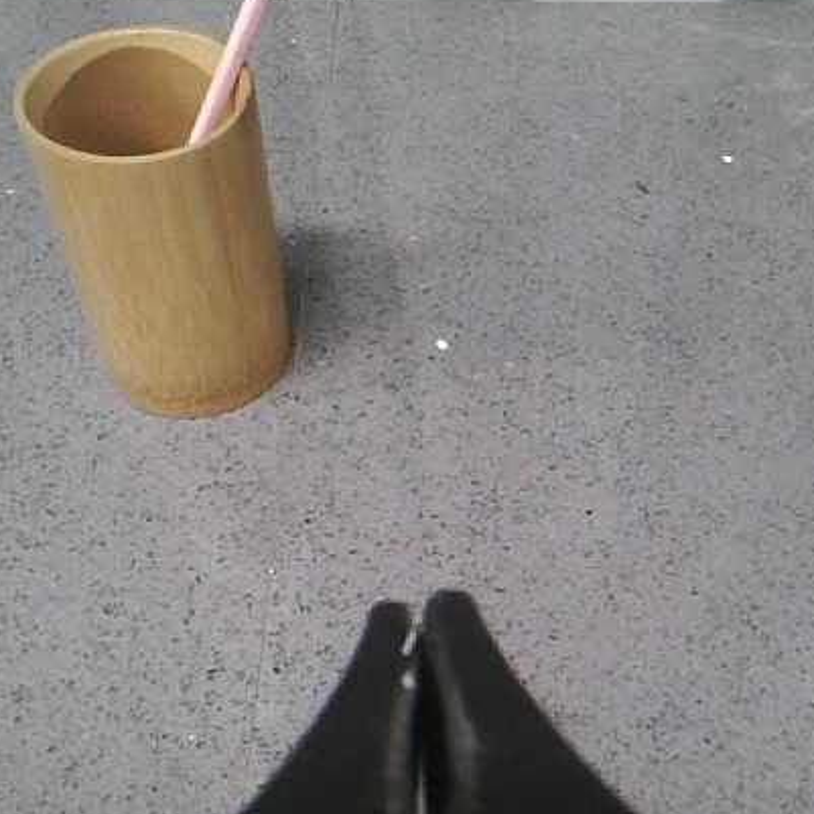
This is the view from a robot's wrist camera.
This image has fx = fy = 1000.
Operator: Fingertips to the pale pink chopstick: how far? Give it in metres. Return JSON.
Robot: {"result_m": 0.270}
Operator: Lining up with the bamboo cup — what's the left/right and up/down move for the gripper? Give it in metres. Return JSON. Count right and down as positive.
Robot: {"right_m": -0.087, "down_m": -0.012}
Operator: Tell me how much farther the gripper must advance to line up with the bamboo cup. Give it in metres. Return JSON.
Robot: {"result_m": 0.227}
